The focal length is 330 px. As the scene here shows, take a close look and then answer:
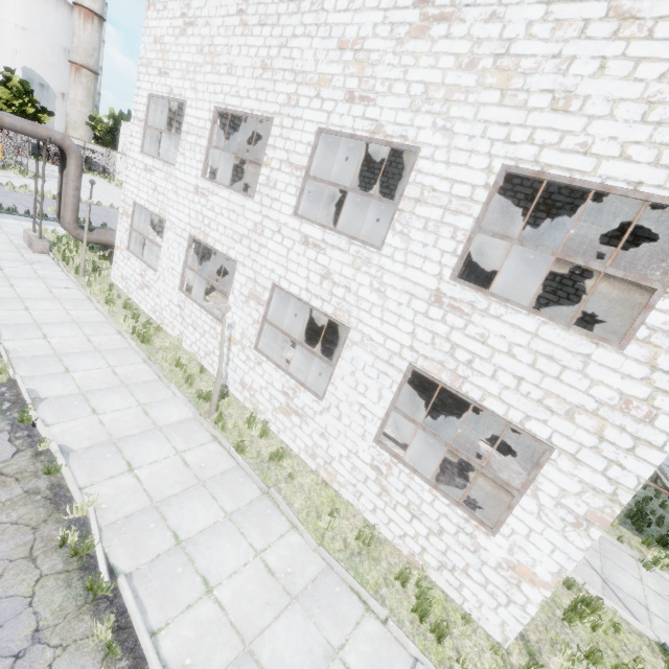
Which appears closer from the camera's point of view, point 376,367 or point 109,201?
point 376,367

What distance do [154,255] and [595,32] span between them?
17034 mm

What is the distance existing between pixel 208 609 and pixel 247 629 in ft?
2.22

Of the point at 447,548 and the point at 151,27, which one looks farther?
the point at 151,27

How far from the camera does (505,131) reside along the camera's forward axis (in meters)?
5.71

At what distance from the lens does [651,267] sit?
453 inches

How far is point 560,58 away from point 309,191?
641 inches

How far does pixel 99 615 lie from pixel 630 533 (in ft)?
49.0

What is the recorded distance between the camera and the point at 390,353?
7.28 meters

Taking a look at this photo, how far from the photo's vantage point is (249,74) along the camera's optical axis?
9305 millimetres

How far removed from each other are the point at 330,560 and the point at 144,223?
51.1 ft

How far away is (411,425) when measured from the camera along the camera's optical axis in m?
11.9

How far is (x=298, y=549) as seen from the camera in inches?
262

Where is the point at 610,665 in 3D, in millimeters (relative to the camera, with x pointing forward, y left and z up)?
(6512, -5382, -6440)

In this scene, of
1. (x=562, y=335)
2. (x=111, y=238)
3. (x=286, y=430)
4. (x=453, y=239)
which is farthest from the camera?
(x=111, y=238)

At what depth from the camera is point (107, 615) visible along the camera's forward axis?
4.77m

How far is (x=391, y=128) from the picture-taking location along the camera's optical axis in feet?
22.7

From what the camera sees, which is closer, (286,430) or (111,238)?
(286,430)

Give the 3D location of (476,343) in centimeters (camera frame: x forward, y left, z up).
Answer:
(622, -263, -17)

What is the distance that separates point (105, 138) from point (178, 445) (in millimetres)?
61530

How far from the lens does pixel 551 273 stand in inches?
520

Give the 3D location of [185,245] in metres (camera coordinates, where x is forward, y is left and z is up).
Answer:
(11.73, 5.23, 3.14)

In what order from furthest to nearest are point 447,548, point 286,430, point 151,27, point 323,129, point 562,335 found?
point 151,27 → point 286,430 → point 323,129 → point 447,548 → point 562,335
